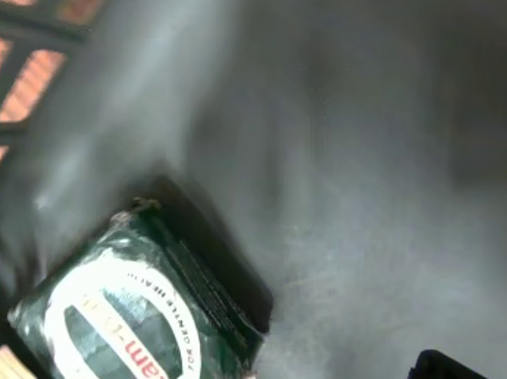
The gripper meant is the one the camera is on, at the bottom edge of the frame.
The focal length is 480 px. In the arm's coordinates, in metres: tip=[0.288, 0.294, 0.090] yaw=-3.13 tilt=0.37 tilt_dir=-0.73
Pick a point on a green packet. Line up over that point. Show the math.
Green packet: at (132, 323)
Spot straight below the gripper: (250, 261)
Error right in the picture ≈ -0.035 m
Error up in the picture ≈ -0.018 m
Picture right, in the arm's axes = (cos(yaw), sin(yaw)) = (cos(-3.13), sin(-3.13)) = (-1.000, -0.012)
Picture up, in the arm's axes = (-sin(yaw), cos(yaw)) = (0.012, -1.000)
Move = error right × picture right + error up × picture up = -0.035 × (-1.000, -0.012) + (-0.018) × (0.012, -1.000) = (0.035, 0.018) m
New position = tip + move = (0.288, 0.294) + (0.035, 0.018) = (0.323, 0.312) m
Distance to move = √(0.035² + 0.018²) = 0.039 m
Already lined up (within 0.02 m)? 0.039 ≥ 0.02, so no
